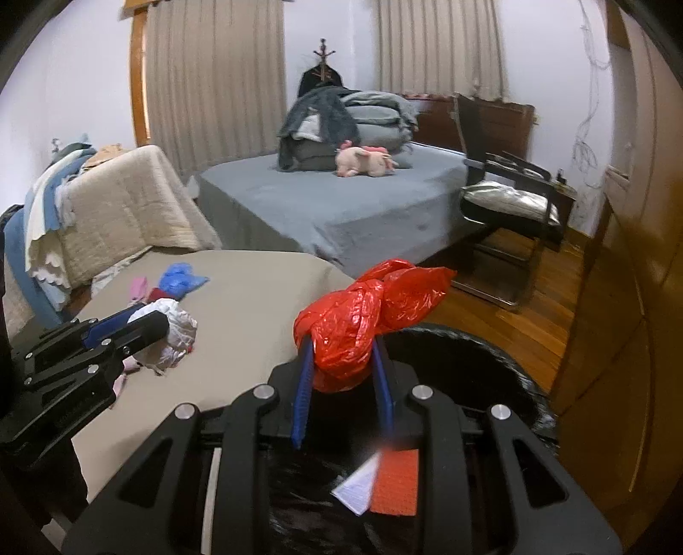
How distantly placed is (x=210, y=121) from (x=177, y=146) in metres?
0.393

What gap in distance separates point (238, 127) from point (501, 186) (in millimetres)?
2392

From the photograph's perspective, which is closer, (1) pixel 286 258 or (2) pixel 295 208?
(1) pixel 286 258

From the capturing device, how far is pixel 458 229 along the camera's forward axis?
1270mm

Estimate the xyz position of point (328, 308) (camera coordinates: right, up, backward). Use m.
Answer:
(-0.007, -0.014, -0.129)

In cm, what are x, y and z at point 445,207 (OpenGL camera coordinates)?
(48.5, 34.1, -114.0)

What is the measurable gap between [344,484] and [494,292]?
1158 millimetres

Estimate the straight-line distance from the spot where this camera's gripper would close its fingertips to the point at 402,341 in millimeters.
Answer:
228

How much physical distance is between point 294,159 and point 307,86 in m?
1.591

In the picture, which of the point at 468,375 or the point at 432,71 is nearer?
the point at 468,375

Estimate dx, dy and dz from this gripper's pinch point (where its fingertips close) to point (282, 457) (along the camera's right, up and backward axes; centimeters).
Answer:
(-6.4, -15.0, -9.4)

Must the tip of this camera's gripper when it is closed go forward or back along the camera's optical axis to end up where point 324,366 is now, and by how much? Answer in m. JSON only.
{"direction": "back", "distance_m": 0.019}

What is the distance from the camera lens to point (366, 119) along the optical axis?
1283mm

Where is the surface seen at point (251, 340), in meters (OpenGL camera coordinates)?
(-0.131, -0.088, -0.354)

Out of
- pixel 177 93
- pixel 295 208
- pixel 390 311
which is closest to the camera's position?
pixel 390 311

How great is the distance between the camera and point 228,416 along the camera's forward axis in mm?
66

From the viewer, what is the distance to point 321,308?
0.427ft

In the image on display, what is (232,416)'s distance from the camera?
6.6 centimetres

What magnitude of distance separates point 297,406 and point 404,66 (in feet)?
9.934

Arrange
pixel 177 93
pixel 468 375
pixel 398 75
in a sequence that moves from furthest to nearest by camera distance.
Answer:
1. pixel 398 75
2. pixel 177 93
3. pixel 468 375

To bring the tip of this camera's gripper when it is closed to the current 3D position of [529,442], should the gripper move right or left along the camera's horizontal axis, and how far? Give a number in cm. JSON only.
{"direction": "right", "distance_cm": 5.2}

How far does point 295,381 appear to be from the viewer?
0.087 meters

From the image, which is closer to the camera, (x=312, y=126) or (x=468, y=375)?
(x=468, y=375)

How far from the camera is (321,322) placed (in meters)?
0.122

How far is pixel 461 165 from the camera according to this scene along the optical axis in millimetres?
1506

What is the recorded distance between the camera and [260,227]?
3.151ft

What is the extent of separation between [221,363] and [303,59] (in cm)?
315.8
